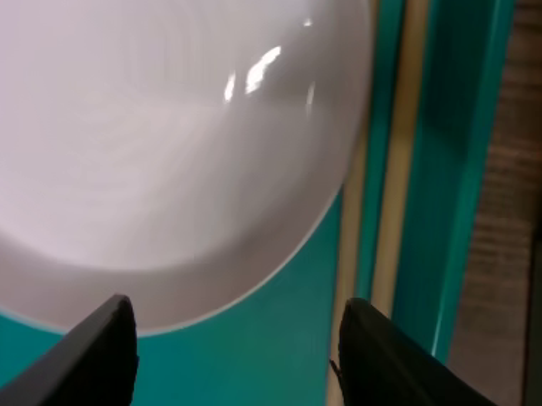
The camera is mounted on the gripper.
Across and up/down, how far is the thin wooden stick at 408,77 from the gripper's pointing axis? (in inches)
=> Right by 2.0 inches, up by 1.4 inches
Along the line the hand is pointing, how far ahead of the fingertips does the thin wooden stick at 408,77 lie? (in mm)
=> About 61 millimeters
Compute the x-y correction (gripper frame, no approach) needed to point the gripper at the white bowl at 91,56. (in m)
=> Left by 0.048 meters, up by 0.037 meters
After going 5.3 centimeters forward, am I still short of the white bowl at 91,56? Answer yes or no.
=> Yes
